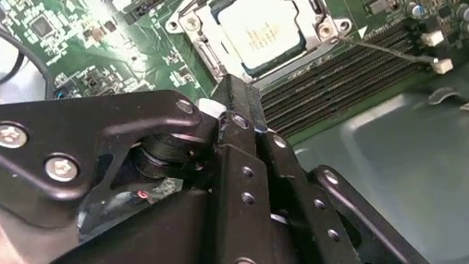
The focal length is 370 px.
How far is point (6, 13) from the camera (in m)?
0.239
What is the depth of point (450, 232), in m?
0.157
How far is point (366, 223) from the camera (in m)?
0.107
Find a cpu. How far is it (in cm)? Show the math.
Position in the image: (262, 30)
Opposite edges: (231, 41), (295, 4)
Span in pixels = sqrt((295 - 231)^2 + (41 - 4)^2) = 74 px
True span: about 4.5 cm
Distance from the camera = focal length * true span / span in pixels = 370 * 4.5 / 74 = 22.5 cm
